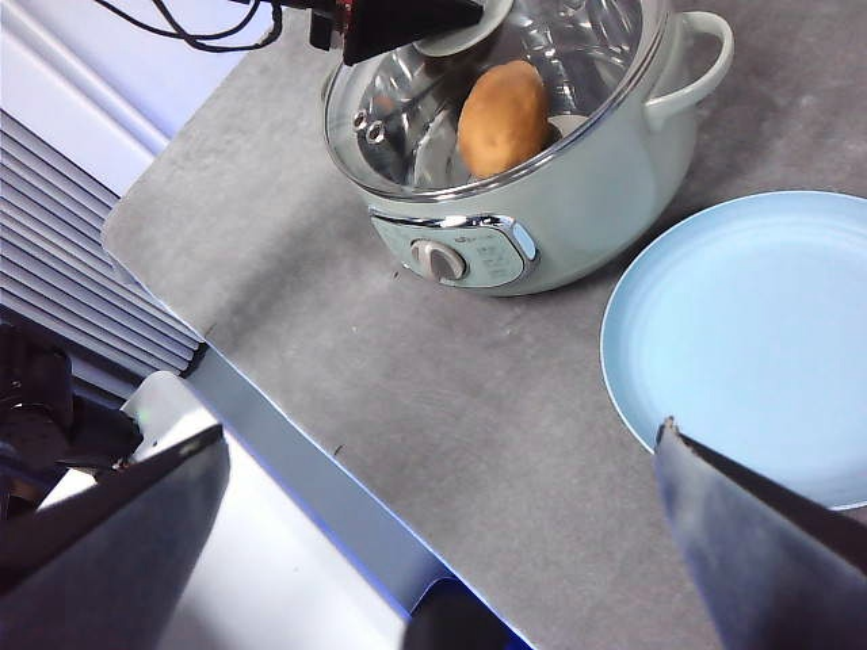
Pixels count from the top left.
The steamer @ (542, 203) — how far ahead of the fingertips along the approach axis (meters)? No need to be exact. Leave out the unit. 0.25
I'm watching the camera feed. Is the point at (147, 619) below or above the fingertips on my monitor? below
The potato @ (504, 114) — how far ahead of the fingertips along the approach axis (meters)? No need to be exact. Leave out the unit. 0.33
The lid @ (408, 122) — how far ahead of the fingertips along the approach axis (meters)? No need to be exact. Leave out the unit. 0.40
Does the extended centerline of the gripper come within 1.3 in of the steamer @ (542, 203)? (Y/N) N
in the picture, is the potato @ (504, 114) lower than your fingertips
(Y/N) N
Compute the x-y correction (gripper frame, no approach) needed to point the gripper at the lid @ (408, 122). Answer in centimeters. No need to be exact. left by 3, up by 4
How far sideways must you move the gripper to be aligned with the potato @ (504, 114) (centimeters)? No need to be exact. right by 4
